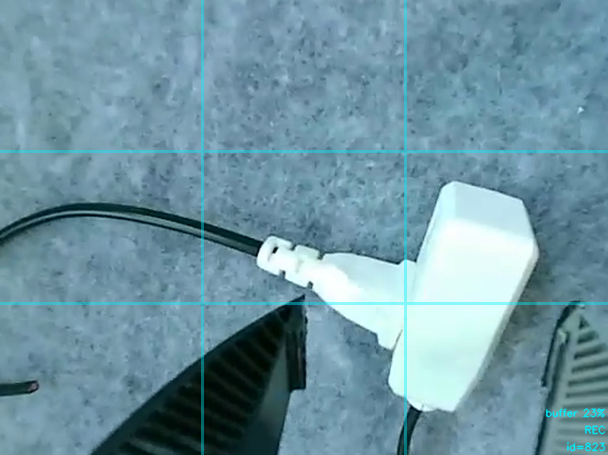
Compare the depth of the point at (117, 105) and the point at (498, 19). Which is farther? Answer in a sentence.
My answer is the point at (117, 105).
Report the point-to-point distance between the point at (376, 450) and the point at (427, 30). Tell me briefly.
Straight line: 12.1 centimetres.
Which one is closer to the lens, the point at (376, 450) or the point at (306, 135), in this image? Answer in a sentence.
The point at (306, 135) is closer.
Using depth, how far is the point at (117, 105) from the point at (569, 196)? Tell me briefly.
Estimated: 11.5 centimetres.
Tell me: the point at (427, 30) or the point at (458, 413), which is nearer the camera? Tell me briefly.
the point at (427, 30)
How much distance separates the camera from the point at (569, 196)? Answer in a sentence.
It's roughly 13.8 centimetres from the lens.
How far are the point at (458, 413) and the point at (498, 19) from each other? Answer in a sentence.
It comes to 10.7 centimetres.
